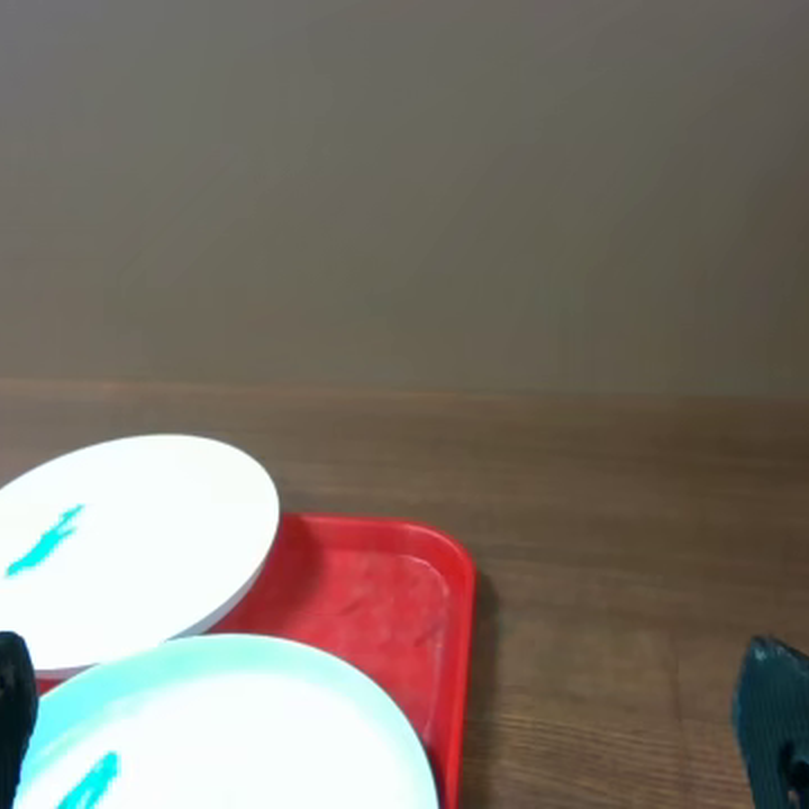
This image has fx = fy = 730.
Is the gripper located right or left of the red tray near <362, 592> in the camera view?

Right

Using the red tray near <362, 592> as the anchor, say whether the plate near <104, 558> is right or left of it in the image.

Left

